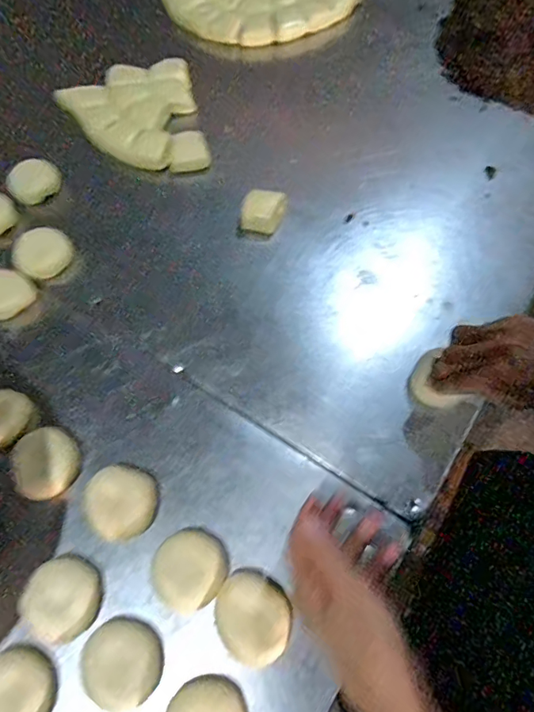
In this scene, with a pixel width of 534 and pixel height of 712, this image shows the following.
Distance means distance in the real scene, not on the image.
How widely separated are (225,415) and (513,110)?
22.55 inches

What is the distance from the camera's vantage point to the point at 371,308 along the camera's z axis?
0.518 meters

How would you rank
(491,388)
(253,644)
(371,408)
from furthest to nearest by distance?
(371,408) → (491,388) → (253,644)

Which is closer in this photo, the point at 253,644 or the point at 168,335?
the point at 253,644

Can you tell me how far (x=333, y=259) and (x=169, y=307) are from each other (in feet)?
0.635

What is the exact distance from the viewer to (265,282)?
54.2 cm

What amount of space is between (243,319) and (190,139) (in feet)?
0.858

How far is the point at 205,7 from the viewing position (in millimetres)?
746

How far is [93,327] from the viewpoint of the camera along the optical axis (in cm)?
52.8

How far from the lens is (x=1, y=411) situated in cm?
47.0

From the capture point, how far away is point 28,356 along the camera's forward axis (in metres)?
0.507

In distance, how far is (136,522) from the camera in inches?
16.72

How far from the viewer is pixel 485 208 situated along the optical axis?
59.1 centimetres

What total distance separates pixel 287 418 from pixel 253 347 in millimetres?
85

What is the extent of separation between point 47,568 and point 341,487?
0.263m

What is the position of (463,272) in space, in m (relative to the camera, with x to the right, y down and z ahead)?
(0.223, -0.095, 0.546)

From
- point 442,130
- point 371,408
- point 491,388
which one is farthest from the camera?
point 442,130

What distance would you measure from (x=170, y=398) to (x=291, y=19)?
628mm

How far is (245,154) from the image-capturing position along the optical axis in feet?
1.979

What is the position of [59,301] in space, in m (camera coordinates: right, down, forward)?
(-0.232, -0.061, 0.538)

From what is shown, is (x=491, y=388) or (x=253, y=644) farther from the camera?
(x=491, y=388)

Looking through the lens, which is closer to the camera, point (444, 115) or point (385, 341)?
point (385, 341)

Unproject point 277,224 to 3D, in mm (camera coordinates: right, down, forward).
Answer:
(13, -154, 563)
